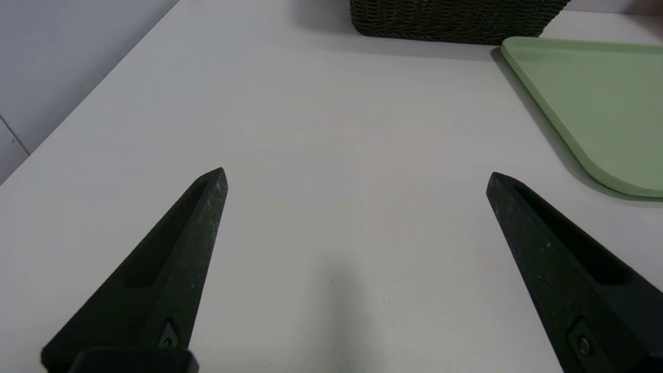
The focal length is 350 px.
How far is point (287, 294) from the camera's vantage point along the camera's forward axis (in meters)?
0.194

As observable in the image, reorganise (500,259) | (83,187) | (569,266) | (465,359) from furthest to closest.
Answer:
(83,187)
(500,259)
(465,359)
(569,266)

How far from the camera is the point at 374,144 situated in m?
0.292

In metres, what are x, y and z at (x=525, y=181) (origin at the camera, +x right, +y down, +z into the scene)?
(0.149, -0.004, 0.269)

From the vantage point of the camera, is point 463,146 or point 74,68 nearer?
point 463,146

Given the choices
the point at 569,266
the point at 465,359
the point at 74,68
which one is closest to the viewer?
the point at 569,266

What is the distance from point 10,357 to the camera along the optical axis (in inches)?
6.42

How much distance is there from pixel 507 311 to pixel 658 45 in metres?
0.464

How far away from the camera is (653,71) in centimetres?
40.9

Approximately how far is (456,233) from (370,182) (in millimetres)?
70

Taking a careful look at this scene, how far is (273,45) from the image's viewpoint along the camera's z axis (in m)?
0.416

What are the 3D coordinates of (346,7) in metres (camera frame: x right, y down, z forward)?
(0.022, -0.264, 0.519)

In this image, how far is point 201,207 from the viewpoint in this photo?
0.323 ft

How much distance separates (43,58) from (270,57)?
0.204 metres

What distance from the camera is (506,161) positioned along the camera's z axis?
28.4 cm

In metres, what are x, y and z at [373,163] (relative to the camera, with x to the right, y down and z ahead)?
(0.033, -0.018, 0.275)

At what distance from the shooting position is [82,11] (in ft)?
1.074

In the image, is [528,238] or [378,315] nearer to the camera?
[528,238]

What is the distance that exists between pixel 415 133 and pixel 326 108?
0.084 meters

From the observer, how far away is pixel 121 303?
69 mm

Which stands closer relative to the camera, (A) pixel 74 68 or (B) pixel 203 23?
(A) pixel 74 68

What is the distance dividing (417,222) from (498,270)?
56 mm

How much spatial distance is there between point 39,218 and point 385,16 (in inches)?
15.32
